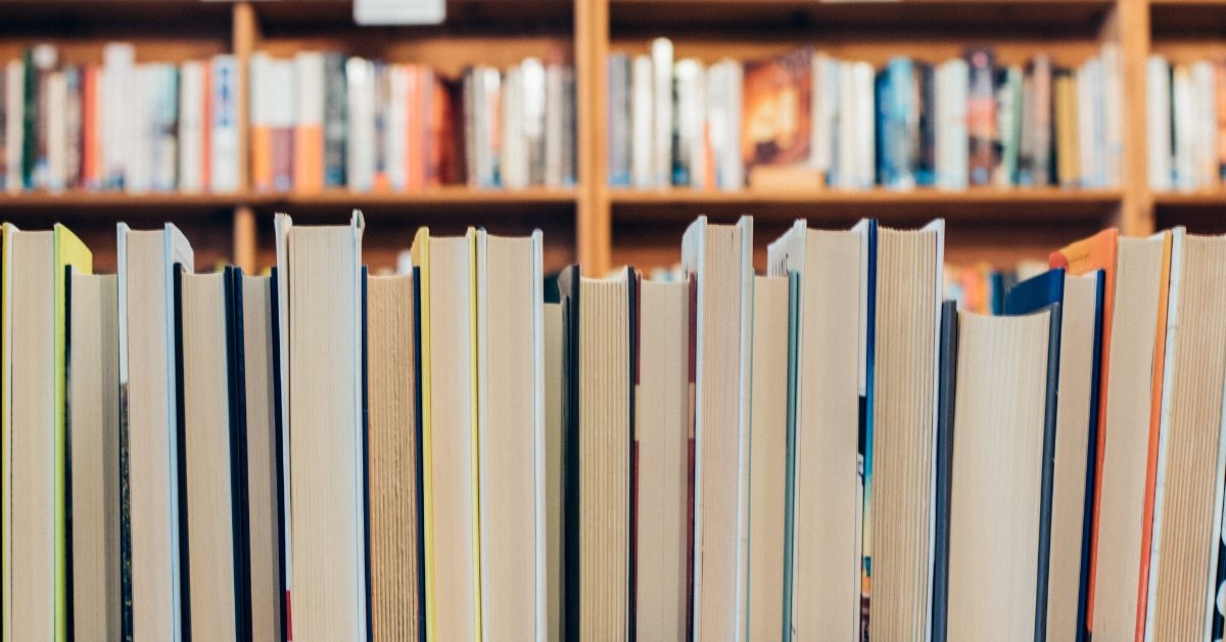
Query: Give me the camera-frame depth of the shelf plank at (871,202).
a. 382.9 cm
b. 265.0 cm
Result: b
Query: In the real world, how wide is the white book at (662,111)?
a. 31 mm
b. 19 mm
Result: a
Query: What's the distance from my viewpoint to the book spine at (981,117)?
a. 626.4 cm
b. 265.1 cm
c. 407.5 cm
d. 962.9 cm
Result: b
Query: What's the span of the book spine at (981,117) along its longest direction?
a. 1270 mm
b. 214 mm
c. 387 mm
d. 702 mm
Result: b
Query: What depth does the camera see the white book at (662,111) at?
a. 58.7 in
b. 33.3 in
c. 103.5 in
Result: c
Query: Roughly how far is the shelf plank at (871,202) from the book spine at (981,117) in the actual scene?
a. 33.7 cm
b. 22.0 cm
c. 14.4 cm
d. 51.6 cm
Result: b
